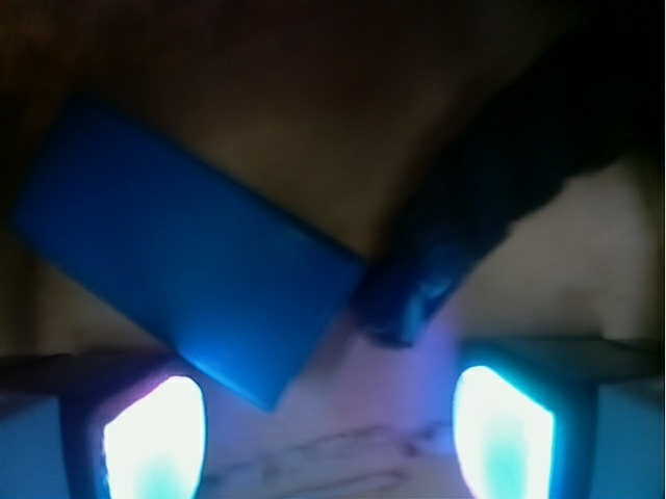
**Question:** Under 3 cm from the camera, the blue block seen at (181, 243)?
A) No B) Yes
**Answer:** A)

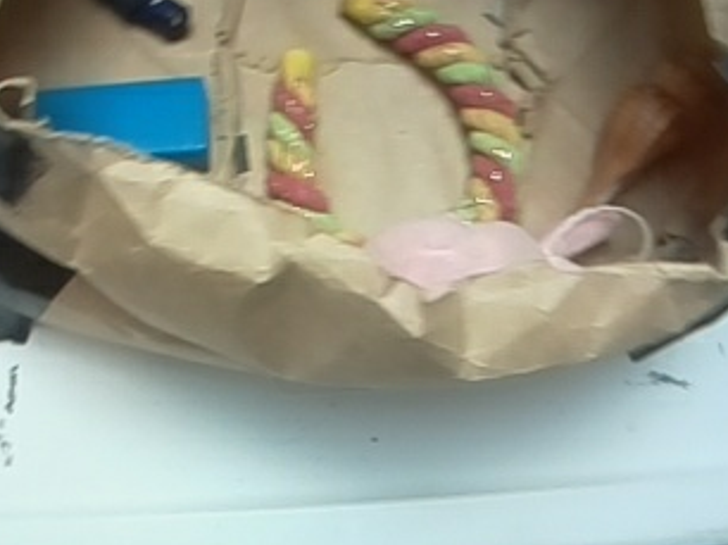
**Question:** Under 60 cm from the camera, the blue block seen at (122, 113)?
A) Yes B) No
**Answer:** A)

